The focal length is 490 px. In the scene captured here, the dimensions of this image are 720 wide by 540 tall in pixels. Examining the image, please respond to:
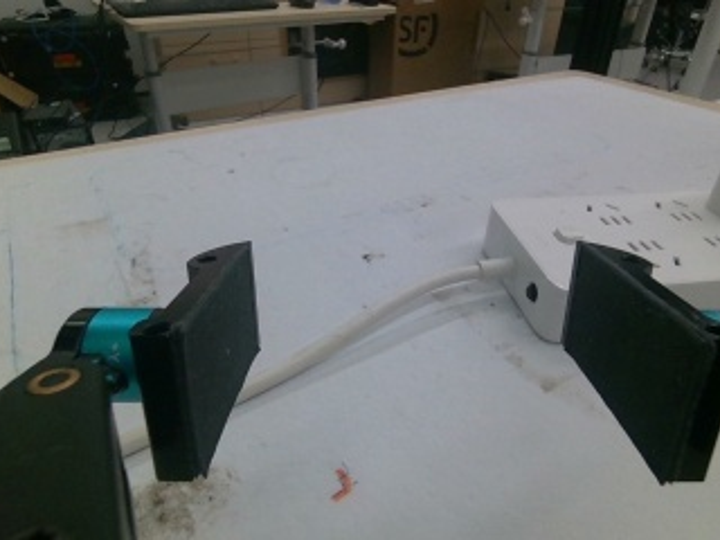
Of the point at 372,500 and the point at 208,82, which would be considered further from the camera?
the point at 208,82

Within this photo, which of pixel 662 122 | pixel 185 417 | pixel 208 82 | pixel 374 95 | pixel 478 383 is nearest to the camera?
pixel 185 417

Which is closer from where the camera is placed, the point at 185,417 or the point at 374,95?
the point at 185,417

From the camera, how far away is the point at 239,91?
1.85m

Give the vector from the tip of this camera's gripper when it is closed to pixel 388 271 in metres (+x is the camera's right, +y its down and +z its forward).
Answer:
(0.003, -0.001, 0.153)

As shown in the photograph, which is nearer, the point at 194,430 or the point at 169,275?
the point at 194,430

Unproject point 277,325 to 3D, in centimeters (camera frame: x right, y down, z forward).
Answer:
(-3.8, 2.5, 22.7)

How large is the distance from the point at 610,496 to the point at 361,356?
0.10m

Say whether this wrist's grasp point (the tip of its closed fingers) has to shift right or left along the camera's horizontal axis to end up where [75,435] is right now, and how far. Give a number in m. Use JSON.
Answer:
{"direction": "left", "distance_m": 0.045}

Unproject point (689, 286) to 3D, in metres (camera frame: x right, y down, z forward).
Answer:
(0.143, 0.007, 0.208)

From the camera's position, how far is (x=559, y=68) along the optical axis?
87.52 inches

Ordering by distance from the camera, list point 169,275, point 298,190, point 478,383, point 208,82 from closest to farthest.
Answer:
point 478,383, point 169,275, point 298,190, point 208,82

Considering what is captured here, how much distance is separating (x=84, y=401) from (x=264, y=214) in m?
0.26

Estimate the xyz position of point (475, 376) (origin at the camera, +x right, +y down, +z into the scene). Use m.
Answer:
(0.048, 0.044, 0.201)

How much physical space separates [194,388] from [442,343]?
15.5 cm

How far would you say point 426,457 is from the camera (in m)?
0.17

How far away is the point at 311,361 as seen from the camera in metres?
0.20

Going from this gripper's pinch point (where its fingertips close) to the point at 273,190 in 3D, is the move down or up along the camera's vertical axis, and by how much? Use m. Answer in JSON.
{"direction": "up", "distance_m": 0.058}

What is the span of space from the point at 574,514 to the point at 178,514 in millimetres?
125

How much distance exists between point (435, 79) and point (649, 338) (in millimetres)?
2748

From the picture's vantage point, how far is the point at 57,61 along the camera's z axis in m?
2.23

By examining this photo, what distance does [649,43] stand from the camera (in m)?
2.47

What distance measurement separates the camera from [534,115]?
0.49 meters

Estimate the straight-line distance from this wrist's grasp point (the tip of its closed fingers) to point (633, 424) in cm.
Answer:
5.2

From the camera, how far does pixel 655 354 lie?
0.262 feet

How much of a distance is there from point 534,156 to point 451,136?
0.08m

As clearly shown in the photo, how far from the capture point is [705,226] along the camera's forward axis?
24.8 cm
